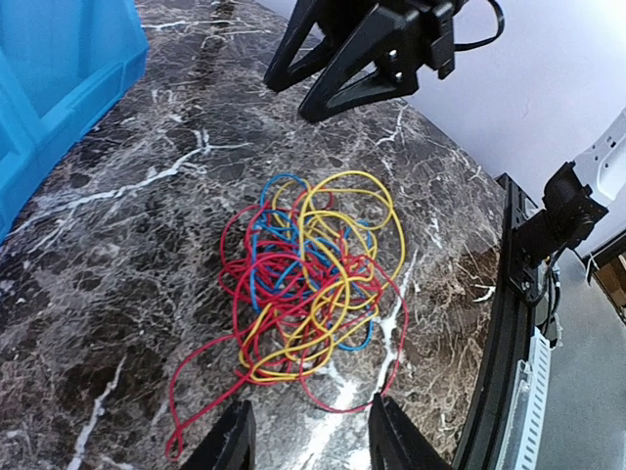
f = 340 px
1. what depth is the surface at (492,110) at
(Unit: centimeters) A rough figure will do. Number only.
53
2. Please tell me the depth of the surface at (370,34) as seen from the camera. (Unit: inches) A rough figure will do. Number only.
6
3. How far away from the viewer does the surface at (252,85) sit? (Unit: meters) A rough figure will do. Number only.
0.37
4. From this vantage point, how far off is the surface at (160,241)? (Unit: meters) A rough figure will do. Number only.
0.22
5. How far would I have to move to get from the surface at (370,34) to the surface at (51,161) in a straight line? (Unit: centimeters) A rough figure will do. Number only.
22
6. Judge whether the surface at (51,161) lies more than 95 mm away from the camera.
Yes.
